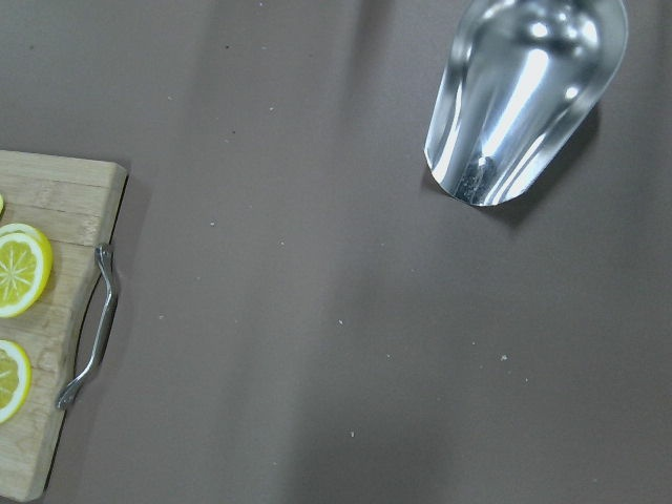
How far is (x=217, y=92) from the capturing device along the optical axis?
0.38 meters

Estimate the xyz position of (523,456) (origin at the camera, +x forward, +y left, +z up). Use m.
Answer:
(0.284, -0.109, -0.121)

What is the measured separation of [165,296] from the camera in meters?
0.35

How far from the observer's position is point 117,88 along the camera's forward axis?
0.39 metres

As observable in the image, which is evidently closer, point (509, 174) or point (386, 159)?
point (509, 174)

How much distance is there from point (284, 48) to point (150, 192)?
0.15 meters

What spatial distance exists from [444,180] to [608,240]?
0.11 metres

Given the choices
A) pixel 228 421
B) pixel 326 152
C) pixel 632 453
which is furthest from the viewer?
pixel 326 152

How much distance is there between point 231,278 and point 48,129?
21.0 cm

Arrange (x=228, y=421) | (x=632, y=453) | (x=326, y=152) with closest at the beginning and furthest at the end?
1. (x=632, y=453)
2. (x=228, y=421)
3. (x=326, y=152)

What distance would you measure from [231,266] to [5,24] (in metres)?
0.32

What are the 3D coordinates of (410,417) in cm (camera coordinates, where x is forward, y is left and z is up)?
(30.1, -4.5, -10.3)

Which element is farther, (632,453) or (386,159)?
(386,159)

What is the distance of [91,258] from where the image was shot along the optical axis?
34.9 cm

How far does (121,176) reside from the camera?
0.37m

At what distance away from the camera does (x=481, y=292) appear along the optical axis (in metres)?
0.31

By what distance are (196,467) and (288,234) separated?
166 mm

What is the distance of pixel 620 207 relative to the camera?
302 millimetres

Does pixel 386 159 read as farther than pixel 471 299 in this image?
Yes

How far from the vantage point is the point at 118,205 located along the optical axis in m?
0.37

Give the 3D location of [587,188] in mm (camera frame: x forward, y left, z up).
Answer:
(308, -159, 39)

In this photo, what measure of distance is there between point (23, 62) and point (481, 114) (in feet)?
1.27

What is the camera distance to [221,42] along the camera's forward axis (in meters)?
0.38
